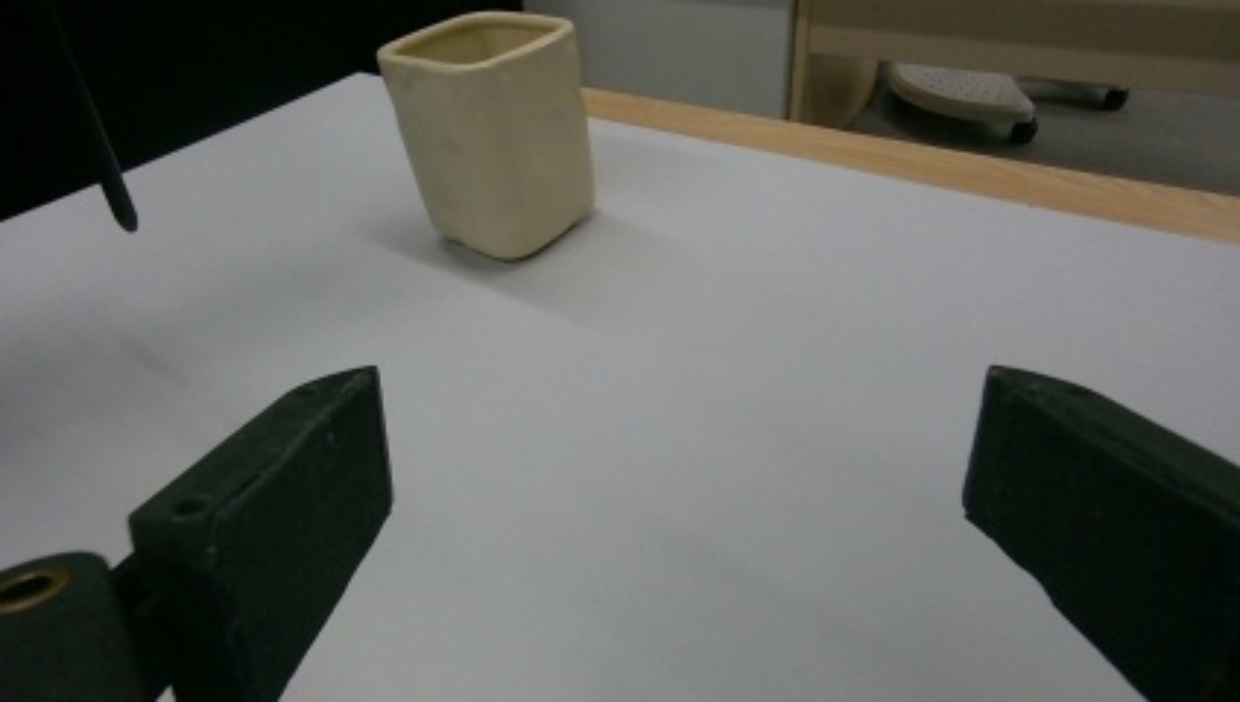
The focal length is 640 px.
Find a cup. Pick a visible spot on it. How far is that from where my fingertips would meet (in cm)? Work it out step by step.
Where the fingertips would meet: at (668, 399), depth ≈ 11.2 cm
Cup: at (484, 71), depth ≈ 28.0 cm
Forward = object depth - fingertip depth = 28.0 - 11.2 = 16.8 cm
Right of the fingertips ≈ -6.8 cm
Down from the fingertips ≈ -13.2 cm
Straight-line distance = √(forward² + right² + down²) = √(16.8² + (-6.8)² + (-13.2)²) = 22.4 cm
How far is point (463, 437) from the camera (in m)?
0.26
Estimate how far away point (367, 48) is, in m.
1.18
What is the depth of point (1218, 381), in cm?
24.7
